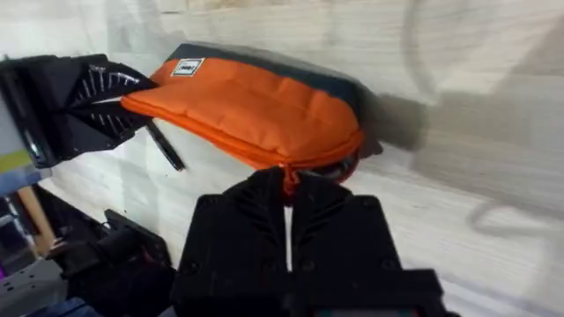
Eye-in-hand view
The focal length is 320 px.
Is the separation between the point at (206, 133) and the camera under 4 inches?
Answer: Nope.
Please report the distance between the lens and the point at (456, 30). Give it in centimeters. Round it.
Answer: 20 centimeters.
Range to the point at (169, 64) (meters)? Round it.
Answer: 0.30 meters.
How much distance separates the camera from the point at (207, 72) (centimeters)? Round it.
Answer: 27 centimeters.
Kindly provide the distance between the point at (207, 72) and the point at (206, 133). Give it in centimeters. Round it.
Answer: 7 centimeters.
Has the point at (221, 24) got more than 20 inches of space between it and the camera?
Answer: Nope.
